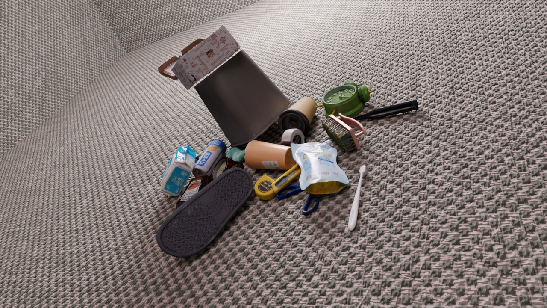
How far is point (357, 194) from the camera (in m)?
0.810
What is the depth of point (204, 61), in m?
1.100
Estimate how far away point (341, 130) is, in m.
0.966
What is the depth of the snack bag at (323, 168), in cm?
92.1
